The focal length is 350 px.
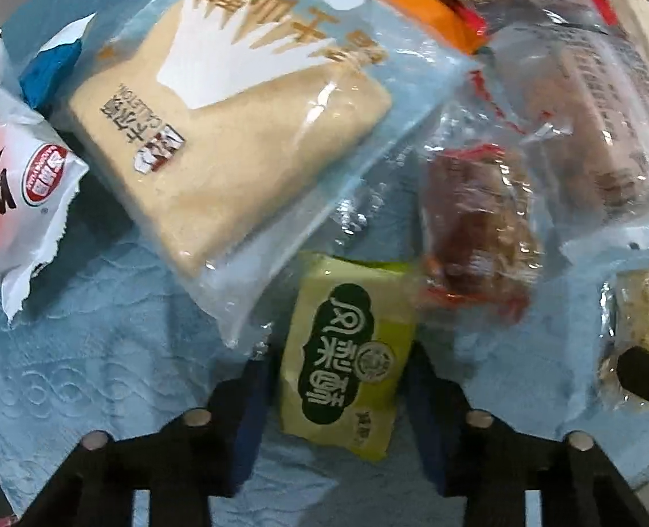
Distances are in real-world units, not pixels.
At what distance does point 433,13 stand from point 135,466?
193mm

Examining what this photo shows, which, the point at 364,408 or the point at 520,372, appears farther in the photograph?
the point at 520,372

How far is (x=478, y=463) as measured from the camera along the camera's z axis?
6.3 cm

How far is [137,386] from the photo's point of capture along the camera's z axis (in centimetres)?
12.8

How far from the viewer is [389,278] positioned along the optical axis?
0.113m

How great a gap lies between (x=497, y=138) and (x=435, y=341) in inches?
3.32

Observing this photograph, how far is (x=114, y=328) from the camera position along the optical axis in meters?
0.130

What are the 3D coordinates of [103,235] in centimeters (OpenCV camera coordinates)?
(-9.6, -1.2, 13.1)

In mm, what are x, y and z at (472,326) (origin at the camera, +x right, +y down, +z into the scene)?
(58, 25, 129)

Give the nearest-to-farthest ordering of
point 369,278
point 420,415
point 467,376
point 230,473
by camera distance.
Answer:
1. point 230,473
2. point 420,415
3. point 369,278
4. point 467,376

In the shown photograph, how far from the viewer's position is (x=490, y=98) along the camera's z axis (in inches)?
4.86

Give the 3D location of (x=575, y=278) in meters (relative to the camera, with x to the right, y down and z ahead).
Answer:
(0.120, 0.007, 0.137)

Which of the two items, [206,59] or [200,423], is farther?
[206,59]

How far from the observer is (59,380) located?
127mm

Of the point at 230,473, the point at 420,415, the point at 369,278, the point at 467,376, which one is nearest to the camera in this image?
the point at 230,473

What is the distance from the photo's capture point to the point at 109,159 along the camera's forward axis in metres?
0.100

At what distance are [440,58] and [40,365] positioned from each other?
0.226m

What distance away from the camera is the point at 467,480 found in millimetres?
62

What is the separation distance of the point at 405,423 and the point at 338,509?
5.2cm

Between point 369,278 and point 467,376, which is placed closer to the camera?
point 369,278

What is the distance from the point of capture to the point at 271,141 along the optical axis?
4.04 inches

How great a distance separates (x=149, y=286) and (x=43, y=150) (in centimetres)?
7.0
